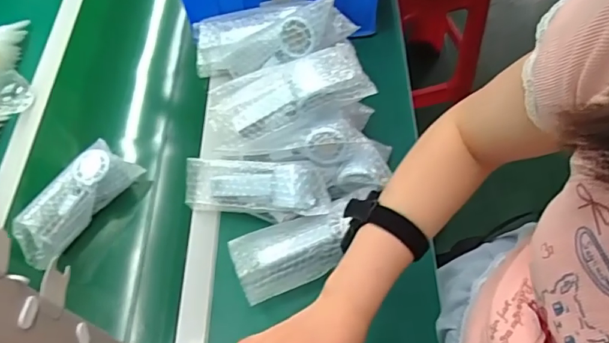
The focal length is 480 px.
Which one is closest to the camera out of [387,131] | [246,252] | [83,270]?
[246,252]

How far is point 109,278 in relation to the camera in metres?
0.952

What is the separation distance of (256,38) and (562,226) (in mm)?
537

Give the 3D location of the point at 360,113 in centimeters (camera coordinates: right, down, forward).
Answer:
(7.7, -8.2, 69.1)

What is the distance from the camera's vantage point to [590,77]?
267 millimetres

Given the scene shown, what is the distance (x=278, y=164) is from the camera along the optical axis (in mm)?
638

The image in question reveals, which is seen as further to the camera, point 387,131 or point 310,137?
point 387,131

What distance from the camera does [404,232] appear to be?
439mm

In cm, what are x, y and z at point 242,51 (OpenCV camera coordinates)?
(-9.4, -18.0, 72.0)

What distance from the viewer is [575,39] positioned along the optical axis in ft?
0.928

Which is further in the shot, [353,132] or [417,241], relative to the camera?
[353,132]

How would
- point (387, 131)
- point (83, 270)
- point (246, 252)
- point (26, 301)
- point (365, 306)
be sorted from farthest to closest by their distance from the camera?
point (387, 131) → point (83, 270) → point (246, 252) → point (365, 306) → point (26, 301)

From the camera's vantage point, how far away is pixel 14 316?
0.236 meters

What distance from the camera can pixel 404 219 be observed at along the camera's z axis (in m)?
0.439

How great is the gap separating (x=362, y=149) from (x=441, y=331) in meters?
0.253

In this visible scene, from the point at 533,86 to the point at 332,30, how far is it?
414mm

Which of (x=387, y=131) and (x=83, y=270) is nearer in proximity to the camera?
(x=83, y=270)

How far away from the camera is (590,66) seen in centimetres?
26.6

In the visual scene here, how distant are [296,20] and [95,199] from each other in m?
0.392

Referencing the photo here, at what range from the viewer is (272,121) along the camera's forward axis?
643 millimetres

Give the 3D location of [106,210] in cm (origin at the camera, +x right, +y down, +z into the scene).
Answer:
(-31.2, 6.1, 72.6)

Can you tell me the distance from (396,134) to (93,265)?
0.684 m

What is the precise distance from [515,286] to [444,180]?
104mm
